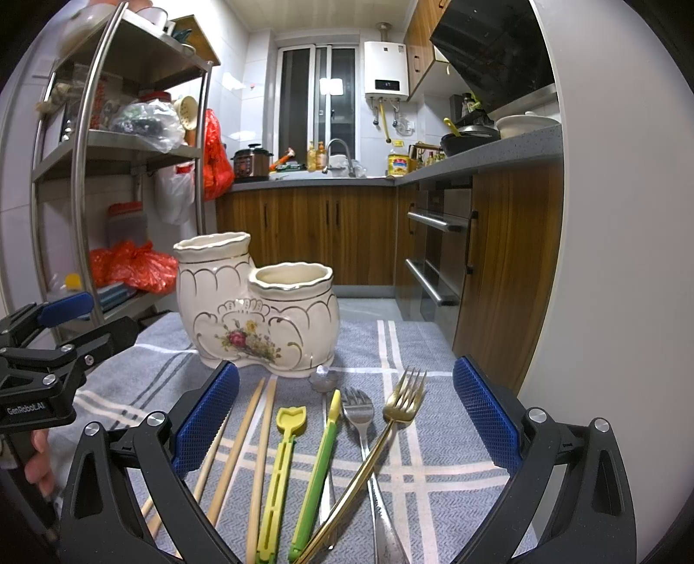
> the painted flower spray seen at column 249, row 342 vs point column 371, row 214, which is further away
It may not be in the frame, in which case answer 'n/a'.
That's point column 371, row 214.
> is there a gold fork here
Yep
> camera to the silver fork seen at column 360, row 417 distance pls
It may not be in the frame, in which case answer 'n/a'.
The depth is 182 mm.
> Give a pixel on a silver spoon, and its distance along the optical axis in millimetres. It may not be in the frame, in which case answer 'n/a'.
column 323, row 382, 242 mm
